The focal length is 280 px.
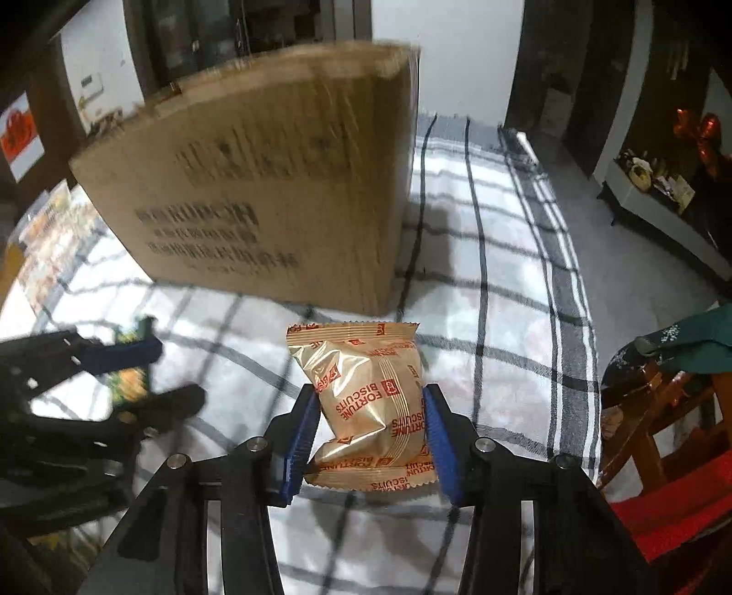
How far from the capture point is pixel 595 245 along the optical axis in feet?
4.15

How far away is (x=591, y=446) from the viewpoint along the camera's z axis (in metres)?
0.13

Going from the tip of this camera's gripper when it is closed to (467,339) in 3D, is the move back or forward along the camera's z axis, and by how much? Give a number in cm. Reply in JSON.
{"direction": "forward", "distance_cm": 5.0}

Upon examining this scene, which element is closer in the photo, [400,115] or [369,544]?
[400,115]

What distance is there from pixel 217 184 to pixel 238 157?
0.072 ft

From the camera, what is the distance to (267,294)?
0.19 meters

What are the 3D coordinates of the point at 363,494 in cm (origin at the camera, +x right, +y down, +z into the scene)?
(-0.4, 9.8, 13.1)

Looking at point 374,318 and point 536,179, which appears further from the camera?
point 536,179

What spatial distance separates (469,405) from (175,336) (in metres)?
0.22

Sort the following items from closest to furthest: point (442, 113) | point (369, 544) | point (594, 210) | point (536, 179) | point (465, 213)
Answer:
point (369, 544)
point (465, 213)
point (536, 179)
point (442, 113)
point (594, 210)

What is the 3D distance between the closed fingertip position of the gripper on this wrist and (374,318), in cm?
7.0

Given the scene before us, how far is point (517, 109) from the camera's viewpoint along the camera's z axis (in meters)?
2.13

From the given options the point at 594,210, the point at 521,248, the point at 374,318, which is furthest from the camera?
the point at 594,210

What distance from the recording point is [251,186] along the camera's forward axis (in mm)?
105

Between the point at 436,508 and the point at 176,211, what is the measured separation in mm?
221

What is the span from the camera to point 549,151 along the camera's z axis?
6.360 ft

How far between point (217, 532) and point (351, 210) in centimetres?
19.5

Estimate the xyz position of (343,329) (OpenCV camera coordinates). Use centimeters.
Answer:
(-1.2, 0.6, 12.6)

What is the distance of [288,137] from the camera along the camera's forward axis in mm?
83

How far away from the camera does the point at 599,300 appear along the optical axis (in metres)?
1.06

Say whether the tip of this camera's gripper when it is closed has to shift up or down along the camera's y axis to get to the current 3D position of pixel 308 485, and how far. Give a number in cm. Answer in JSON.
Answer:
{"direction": "down", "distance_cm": 5.8}

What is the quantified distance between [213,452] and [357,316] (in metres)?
0.13

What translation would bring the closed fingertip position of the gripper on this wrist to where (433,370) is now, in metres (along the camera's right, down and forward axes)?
(0.038, -0.003, 0.040)

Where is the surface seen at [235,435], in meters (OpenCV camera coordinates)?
(-0.083, 0.074, 0.149)

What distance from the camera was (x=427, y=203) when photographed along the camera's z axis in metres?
0.26

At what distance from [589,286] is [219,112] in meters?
1.56

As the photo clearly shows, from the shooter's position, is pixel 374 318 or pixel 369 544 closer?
pixel 369 544
